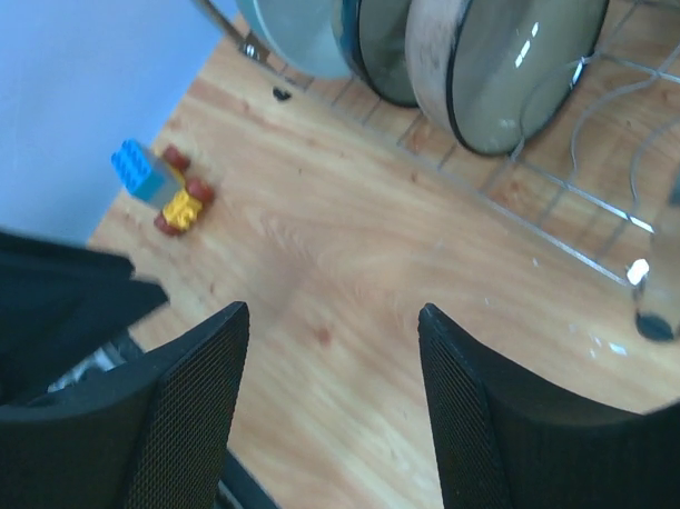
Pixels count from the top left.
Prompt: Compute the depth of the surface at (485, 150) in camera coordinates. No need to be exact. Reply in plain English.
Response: The surface at (485, 150) sits about 11 inches away.

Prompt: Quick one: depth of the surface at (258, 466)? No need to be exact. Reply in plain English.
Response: I'd say 14 inches.

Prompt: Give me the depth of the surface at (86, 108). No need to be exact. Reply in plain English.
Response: Looks like 22 inches.

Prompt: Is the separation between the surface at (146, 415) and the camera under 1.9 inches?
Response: no

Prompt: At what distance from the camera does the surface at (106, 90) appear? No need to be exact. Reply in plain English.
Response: About 22 inches from the camera.

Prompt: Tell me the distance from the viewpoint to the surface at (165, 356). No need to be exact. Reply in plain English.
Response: Its depth is about 4 inches.

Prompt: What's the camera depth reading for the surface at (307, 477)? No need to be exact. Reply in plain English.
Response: Looks like 13 inches.

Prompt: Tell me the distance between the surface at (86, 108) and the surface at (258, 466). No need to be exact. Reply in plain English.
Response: Somewhere around 18 inches.

